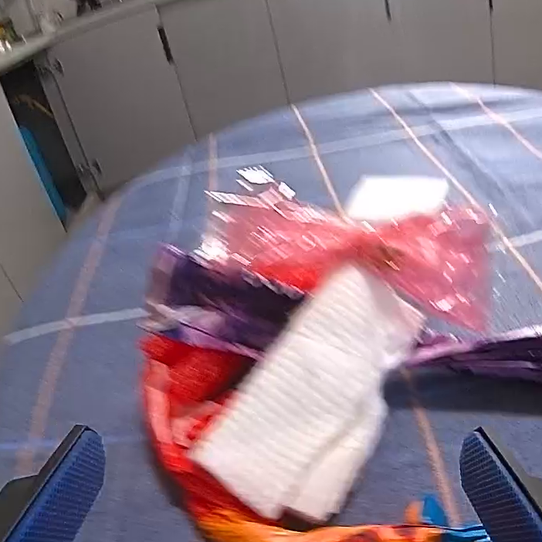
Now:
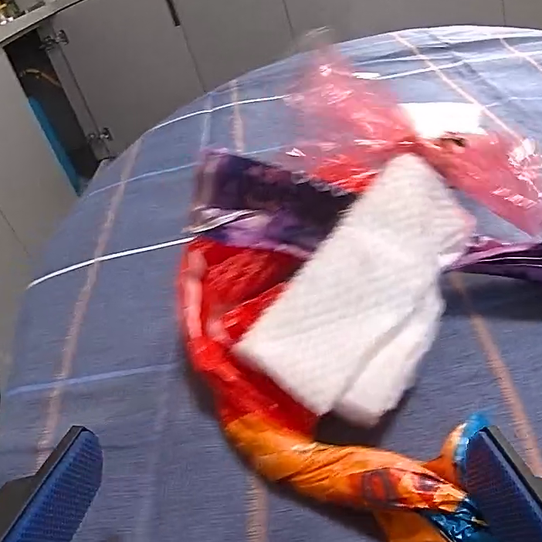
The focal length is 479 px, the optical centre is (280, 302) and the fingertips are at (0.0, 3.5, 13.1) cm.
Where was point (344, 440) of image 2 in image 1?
[293, 528]
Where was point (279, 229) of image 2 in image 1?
[232, 329]
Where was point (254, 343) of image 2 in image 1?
[205, 453]
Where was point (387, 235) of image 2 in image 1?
[334, 341]
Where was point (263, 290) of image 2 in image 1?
[216, 393]
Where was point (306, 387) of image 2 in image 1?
[254, 494]
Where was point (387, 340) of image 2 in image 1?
[330, 446]
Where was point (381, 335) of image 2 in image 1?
[324, 442]
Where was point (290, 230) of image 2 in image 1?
[242, 330]
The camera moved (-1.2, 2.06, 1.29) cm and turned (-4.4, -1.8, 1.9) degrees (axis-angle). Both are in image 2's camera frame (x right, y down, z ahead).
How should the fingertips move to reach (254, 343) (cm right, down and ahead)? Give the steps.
In image 1: (205, 453)
Lens distortion: too large to triangulate
Depth by eye ≈ 14.7 cm
Right of the camera = (x − centre x) × depth ÷ focal length = (254 − 280) × 14.7 ÷ 479 = -0.8 cm
Down from the camera = (y − centre y) × depth ÷ focal length = (343 − 302) × 14.7 ÷ 479 = 1.3 cm
Offset = (right, down, depth) − fingertips = (-0.8, 1.3, 14.7) − (0.0, 3.5, 13.1) = (-0.8, -2.2, 1.6) cm
Between the fingers? no
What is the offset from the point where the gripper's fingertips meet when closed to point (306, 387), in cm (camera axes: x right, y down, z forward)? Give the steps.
In image 1: (254, 494)
Lens distortion: too large to triangulate
Depth by eye ≈ 13.7 cm
Right of the camera = (x − centre x) × depth ÷ focal length = (306 − 280) × 13.7 ÷ 479 = 0.7 cm
Down from the camera = (y − centre y) × depth ÷ focal length = (387 − 302) × 13.7 ÷ 479 = 2.4 cm
Offset = (right, down, depth) − fingertips = (0.7, 2.4, 13.7) − (0.0, 3.5, 13.1) = (0.7, -1.1, 0.6) cm
Between the fingers? maybe
